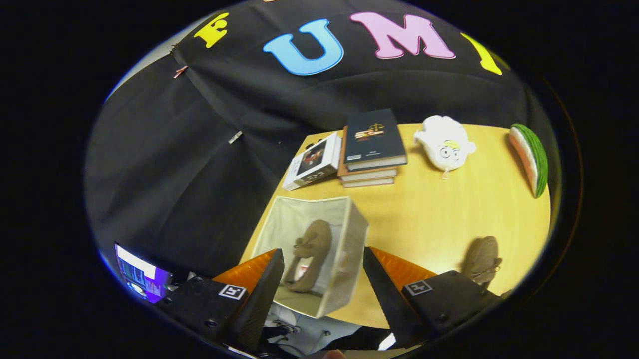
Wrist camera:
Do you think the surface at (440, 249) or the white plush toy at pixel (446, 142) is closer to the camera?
the surface at (440, 249)
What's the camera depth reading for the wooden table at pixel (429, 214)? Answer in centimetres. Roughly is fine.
about 35cm
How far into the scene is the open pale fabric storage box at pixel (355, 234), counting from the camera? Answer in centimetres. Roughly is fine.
about 31cm
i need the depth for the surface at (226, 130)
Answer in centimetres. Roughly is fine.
about 88cm
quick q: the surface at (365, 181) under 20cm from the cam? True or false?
false
